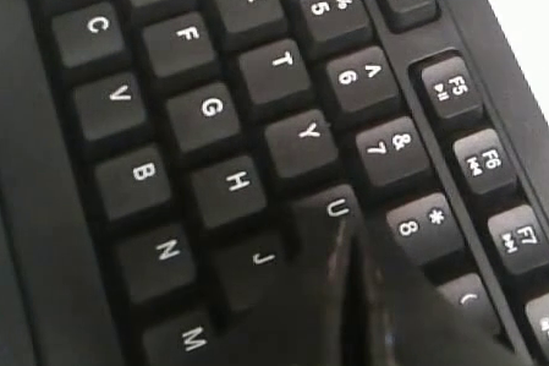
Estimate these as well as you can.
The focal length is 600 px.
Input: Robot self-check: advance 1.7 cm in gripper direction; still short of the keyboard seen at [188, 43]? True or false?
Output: true
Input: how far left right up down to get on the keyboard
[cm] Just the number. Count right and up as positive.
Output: (-3.9, 4.1)
